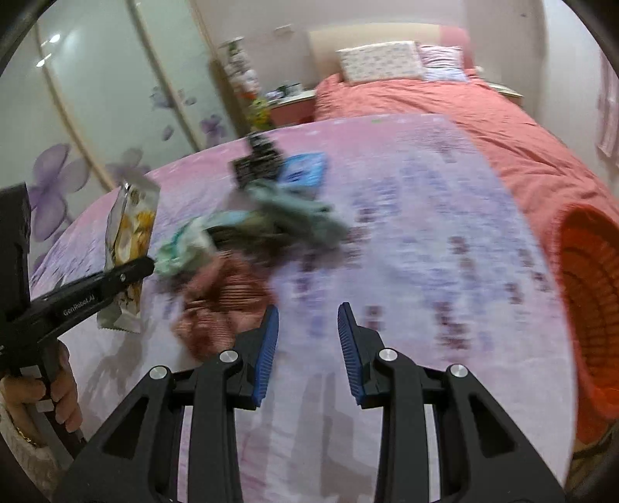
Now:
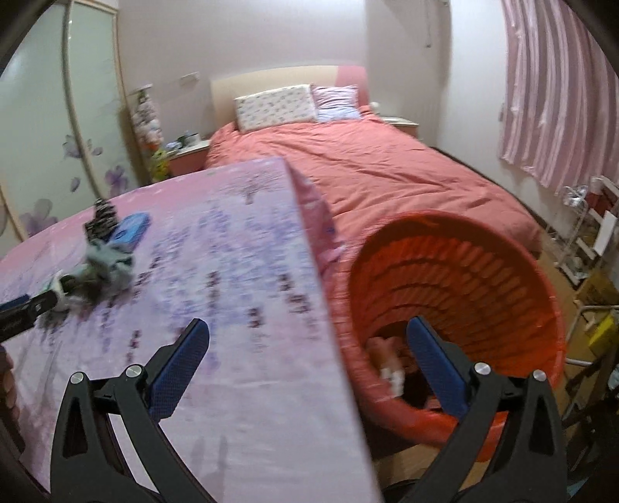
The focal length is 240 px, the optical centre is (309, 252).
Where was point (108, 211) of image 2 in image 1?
[273, 147]
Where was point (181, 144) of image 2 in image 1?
[282, 93]
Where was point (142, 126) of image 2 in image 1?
[238, 76]
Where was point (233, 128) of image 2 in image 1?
[339, 79]
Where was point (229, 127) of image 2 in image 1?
[334, 78]
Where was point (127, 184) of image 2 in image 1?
[224, 132]
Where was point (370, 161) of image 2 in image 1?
[489, 129]
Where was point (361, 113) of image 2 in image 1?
[467, 76]
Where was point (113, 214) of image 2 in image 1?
[279, 151]
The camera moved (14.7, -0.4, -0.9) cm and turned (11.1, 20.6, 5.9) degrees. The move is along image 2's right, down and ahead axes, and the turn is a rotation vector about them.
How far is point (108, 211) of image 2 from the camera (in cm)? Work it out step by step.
Match in image 1: (273, 147)
Lens distortion: too large to triangulate
Estimated depth ≈ 24.8 cm
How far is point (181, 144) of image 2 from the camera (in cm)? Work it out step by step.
Match in image 1: (282, 93)
Lens distortion: too large to triangulate
Estimated depth ≈ 174.1 cm
